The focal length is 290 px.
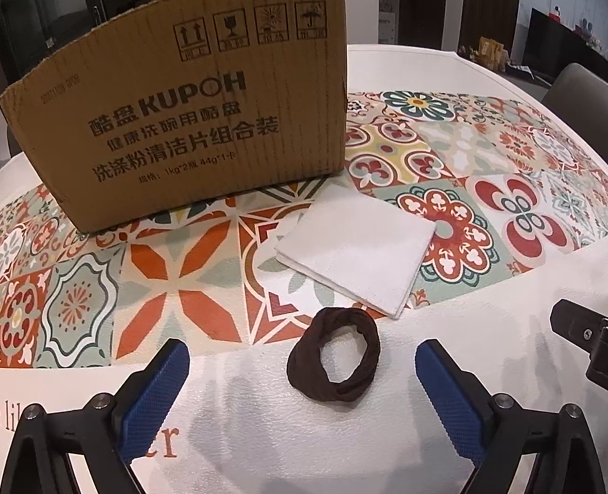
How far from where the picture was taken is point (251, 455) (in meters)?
0.108

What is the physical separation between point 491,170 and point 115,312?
0.335 meters

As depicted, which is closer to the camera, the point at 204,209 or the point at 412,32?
the point at 204,209

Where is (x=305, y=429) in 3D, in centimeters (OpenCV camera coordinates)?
(0.1, 8.6, 11.5)

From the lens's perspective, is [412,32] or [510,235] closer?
[510,235]

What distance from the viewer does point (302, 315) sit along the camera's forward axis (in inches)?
6.02

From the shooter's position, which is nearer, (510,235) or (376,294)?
(376,294)

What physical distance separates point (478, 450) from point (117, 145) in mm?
233

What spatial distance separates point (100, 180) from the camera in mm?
166

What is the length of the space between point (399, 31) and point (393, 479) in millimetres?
3942

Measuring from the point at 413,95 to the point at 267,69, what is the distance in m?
0.274

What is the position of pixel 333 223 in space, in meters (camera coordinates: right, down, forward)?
(0.019, -0.015, 0.186)

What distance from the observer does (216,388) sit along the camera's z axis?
0.129 meters

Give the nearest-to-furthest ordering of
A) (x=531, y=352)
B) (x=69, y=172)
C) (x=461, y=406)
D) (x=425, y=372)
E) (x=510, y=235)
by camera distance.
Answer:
(x=461, y=406) < (x=425, y=372) < (x=531, y=352) < (x=69, y=172) < (x=510, y=235)

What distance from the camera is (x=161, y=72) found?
125 millimetres

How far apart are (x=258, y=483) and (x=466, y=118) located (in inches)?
16.08

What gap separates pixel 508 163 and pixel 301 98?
0.226 meters

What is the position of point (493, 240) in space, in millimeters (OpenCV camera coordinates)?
(137, -6, 175)

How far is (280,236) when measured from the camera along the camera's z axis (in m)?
0.189

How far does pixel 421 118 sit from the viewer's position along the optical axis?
11.30 inches

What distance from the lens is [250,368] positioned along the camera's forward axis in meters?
0.136

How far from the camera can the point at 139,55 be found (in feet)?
0.368

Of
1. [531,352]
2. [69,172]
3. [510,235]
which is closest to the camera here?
[531,352]
